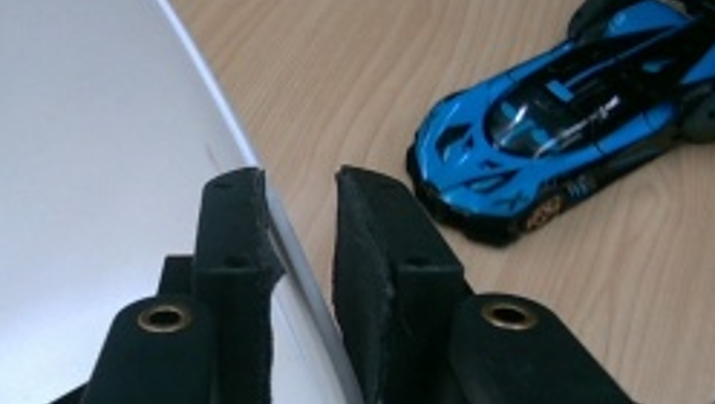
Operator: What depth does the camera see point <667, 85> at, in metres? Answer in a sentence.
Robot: The camera is separated from point <667, 85> by 0.279 m.
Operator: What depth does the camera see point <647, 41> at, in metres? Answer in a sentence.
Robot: The camera is separated from point <647, 41> by 0.290 m.
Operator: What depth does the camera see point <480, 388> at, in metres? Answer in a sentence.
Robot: The camera is separated from point <480, 388> by 0.072 m.
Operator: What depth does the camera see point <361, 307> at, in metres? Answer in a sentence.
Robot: The camera is separated from point <361, 307> by 0.094 m.
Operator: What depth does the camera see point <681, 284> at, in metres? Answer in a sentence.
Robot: The camera is separated from point <681, 284> by 0.253 m.
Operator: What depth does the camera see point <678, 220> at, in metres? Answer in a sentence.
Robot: The camera is separated from point <678, 220> by 0.271 m.
